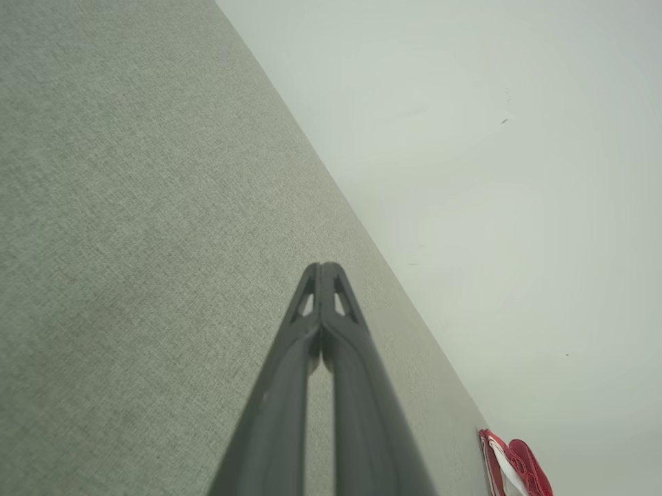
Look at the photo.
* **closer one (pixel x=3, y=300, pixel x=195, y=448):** pixel x=3, y=300
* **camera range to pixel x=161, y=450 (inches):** 5.4
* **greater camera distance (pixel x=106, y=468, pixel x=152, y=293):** pixel x=152, y=293
